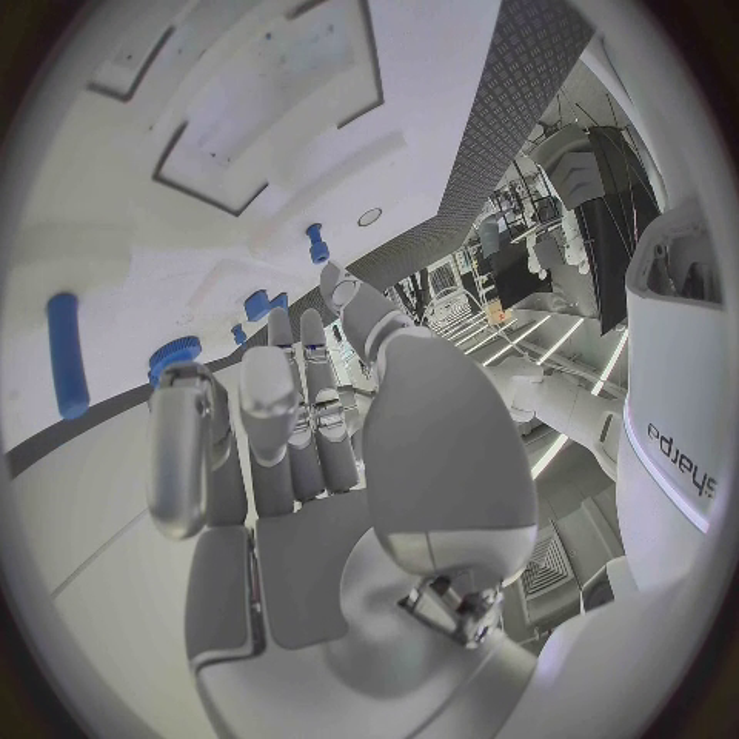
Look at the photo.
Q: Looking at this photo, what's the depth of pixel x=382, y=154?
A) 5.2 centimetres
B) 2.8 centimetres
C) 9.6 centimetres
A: C) 9.6 centimetres
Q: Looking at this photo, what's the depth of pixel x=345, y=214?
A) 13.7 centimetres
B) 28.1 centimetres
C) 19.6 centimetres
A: A) 13.7 centimetres
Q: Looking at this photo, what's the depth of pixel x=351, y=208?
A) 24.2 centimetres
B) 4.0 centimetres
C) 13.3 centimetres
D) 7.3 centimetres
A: C) 13.3 centimetres
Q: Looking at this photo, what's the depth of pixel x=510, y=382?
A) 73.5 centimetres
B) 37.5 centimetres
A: B) 37.5 centimetres
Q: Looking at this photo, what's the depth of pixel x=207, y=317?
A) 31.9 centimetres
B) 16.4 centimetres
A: B) 16.4 centimetres
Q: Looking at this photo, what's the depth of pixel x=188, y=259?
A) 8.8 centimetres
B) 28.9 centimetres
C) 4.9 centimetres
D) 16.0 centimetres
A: A) 8.8 centimetres
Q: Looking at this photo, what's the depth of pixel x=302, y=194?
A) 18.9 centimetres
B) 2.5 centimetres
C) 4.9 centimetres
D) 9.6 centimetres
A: D) 9.6 centimetres
